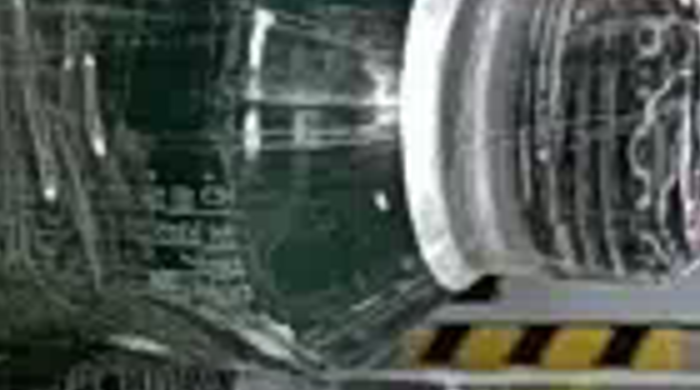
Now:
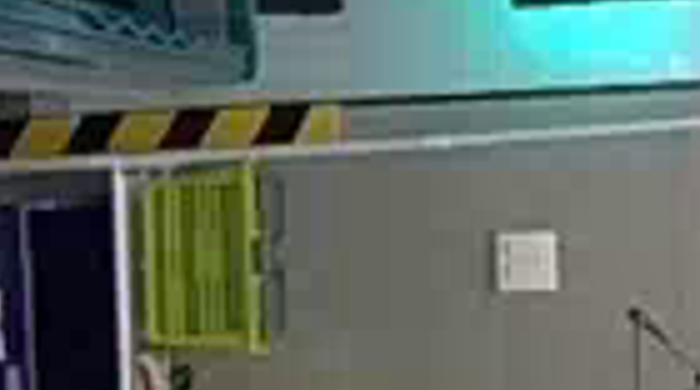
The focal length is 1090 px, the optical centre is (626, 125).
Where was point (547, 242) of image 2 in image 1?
out of view
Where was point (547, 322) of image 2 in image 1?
out of view
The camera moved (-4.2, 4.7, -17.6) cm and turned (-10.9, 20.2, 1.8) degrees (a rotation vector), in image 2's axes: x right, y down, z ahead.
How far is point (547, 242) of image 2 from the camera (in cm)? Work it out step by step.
Match in image 1: out of view, so can't triangulate
Depth by eye: about 228.1 cm
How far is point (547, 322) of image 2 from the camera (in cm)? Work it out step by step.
Match in image 1: out of view, so can't triangulate
Depth by eye: about 227.1 cm
